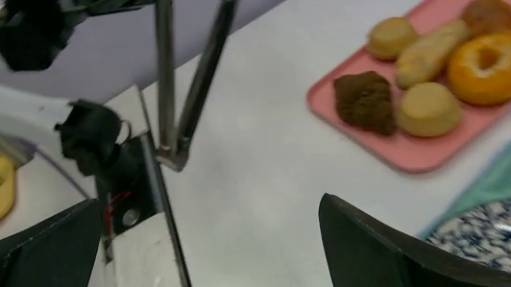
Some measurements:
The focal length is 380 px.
Q1. how far the green cloth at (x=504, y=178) from gripper fingers
I need it in cm. Tell me briefly.
A1. Approximately 31.9 centimeters.

Q2. How much more must the gripper move forward for its fingers to be level with the pink tray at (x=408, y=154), in cm? Tell me briefly.
A2. I'd say 18.6 centimeters.

Q3. How far in front of the end effector tip, along its axis, is the blue-flowered plate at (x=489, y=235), in cm? Tell me briefly.
A3. Around 7.0 centimeters forward.

Q4. How far to the left or right of where the gripper is pointing is the pink tray, in cm? Tell me briefly.
A4. Around 21.0 centimeters to the right.

Q5. How far are you from the bread at (x=429, y=110)? Measure from the fingertips. I need it in cm. Tell me briefly.
A5. Approximately 33.9 centimeters.

Q6. Does the blue-flowered plate lie left or right of the jaws? Tell me briefly.
A6. Right, judging by the image.

